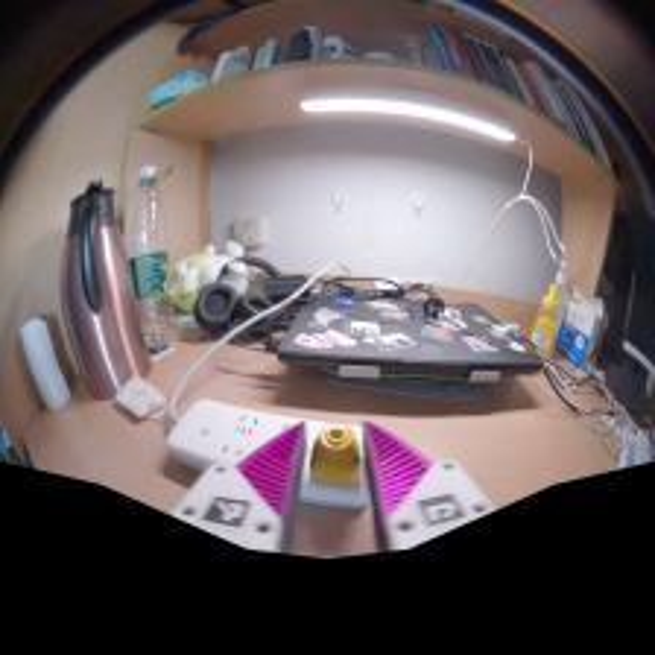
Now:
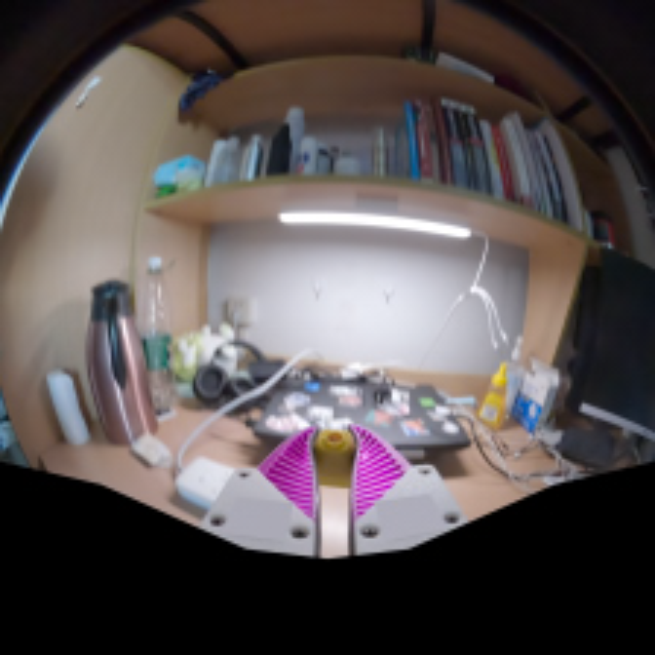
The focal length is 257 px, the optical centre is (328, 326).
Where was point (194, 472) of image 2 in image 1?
[193, 422]
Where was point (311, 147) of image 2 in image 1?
[337, 42]
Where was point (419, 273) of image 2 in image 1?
[451, 187]
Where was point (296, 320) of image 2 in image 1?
[315, 237]
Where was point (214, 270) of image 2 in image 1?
[218, 192]
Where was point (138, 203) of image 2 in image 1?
[132, 123]
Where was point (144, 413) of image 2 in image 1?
[132, 351]
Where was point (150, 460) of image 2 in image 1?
[137, 411]
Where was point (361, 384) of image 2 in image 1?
[402, 299]
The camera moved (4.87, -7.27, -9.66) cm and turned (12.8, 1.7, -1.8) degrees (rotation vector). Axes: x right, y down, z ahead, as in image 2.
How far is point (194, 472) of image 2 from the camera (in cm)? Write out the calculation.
Match in image 1: (193, 422)
Lens distortion: too large to triangulate
Depth ≈ 27.1 cm
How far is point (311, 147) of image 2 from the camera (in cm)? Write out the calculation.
Match in image 1: (337, 42)
Lens distortion: too large to triangulate
Depth ≈ 37.2 cm
